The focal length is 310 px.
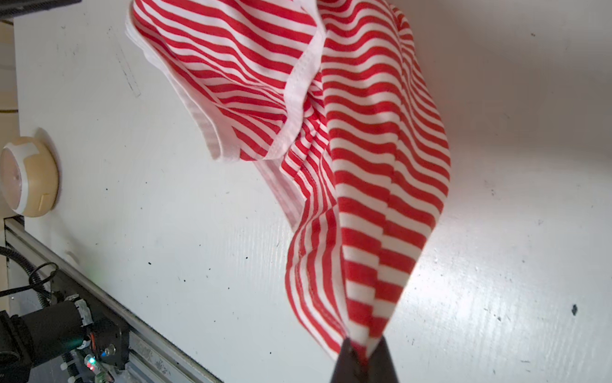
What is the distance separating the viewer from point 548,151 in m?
0.15

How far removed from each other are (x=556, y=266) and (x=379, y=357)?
0.459 feet

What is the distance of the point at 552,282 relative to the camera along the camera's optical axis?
15.5 centimetres

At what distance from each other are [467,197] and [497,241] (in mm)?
30

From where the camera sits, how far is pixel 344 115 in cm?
12.1

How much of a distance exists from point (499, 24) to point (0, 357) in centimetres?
58.1

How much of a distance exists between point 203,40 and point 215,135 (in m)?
0.06

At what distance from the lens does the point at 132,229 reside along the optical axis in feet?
1.40

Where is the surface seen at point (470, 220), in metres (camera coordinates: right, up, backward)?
(0.102, -0.017, -0.178)

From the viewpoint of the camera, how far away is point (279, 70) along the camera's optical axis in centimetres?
19.3

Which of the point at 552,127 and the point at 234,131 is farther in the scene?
the point at 234,131

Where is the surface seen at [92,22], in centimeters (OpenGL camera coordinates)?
(-25.1, 19.2, -42.0)

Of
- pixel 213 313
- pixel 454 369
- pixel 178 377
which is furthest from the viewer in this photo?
pixel 178 377

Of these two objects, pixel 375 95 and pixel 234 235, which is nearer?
pixel 375 95

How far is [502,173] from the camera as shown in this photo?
163mm

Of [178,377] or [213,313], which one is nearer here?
[213,313]

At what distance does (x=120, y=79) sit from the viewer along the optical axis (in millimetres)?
398

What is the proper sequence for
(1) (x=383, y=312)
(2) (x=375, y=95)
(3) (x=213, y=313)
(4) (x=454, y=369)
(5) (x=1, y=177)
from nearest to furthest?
(1) (x=383, y=312) < (2) (x=375, y=95) < (4) (x=454, y=369) < (3) (x=213, y=313) < (5) (x=1, y=177)

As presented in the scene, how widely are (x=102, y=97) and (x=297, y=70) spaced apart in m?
0.34

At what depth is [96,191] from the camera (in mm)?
469

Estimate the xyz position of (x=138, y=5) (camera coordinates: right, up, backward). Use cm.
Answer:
(-10.5, 11.2, -21.7)

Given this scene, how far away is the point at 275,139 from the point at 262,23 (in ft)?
0.23

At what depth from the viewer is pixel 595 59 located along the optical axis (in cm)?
13.0
